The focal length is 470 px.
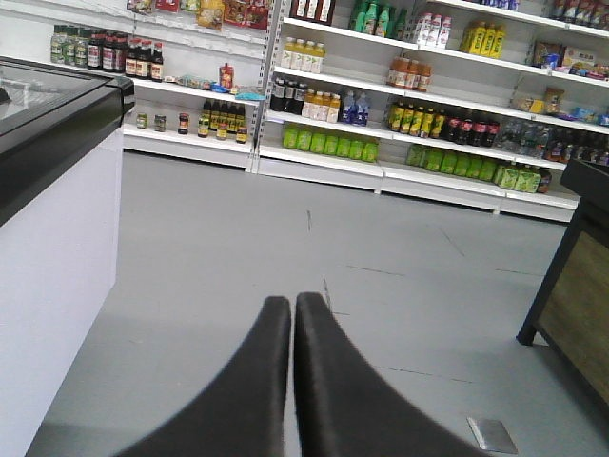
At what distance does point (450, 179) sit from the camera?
11.508 feet

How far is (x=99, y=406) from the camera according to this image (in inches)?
48.81

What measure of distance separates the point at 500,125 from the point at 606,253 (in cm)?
224.9

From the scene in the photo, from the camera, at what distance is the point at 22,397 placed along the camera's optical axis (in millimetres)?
689

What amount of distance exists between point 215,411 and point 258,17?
11.433ft

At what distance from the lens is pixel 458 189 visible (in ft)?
11.16

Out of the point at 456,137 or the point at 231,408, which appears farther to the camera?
the point at 456,137

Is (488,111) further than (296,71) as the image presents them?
Yes

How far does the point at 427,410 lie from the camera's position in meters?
1.46

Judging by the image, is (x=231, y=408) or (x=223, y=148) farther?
(x=223, y=148)

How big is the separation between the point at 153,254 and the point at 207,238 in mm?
301

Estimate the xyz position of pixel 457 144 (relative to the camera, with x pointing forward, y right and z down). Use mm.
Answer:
(3395, 1182, -458)

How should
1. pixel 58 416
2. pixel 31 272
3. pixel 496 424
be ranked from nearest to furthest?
pixel 31 272
pixel 58 416
pixel 496 424

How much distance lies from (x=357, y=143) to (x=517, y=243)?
1256 mm

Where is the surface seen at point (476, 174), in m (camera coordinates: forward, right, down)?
(3.616, 1.403, -0.255)

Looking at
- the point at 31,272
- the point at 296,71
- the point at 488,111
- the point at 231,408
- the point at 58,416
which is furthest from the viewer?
the point at 488,111

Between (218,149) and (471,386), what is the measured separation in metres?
2.20

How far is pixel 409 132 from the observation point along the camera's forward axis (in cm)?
337.8

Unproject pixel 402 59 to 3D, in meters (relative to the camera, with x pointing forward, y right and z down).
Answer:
(3.356, 0.783, -1.054)

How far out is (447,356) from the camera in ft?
5.71

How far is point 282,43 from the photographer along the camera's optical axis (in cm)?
336.2

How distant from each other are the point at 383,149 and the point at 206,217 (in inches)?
69.27

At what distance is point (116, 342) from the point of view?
147.5 centimetres
